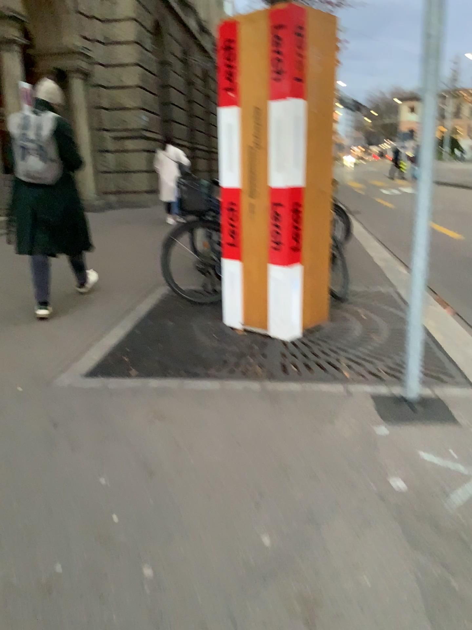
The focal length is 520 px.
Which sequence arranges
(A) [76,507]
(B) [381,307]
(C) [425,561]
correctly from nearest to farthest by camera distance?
(C) [425,561] → (A) [76,507] → (B) [381,307]

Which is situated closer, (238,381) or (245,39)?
(238,381)

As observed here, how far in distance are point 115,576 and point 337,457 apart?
3.16 ft

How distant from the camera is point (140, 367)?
309cm

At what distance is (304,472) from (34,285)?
280cm

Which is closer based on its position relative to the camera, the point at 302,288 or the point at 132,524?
the point at 132,524

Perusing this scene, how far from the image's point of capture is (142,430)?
7.62 ft

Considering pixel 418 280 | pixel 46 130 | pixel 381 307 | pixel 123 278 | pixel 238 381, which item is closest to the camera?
pixel 418 280

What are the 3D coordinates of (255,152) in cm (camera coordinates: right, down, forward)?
(13, -100, 336)

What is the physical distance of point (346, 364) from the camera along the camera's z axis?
3059 millimetres

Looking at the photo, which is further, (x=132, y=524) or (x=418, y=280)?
(x=418, y=280)

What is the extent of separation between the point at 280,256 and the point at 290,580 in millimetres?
2239

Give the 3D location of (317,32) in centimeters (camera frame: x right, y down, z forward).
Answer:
(51, -170, 321)

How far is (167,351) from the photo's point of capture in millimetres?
3334

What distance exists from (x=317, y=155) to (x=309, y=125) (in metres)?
0.18

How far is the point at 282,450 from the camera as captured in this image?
2146mm

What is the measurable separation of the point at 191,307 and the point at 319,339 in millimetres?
1244

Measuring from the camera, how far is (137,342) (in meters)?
3.51

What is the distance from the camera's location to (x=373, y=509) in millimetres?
1767

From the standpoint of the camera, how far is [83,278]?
4504mm

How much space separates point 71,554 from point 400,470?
1.21 m

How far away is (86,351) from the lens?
3.34 m

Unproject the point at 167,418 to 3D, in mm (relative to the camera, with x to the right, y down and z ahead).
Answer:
(-316, 514, 2434)
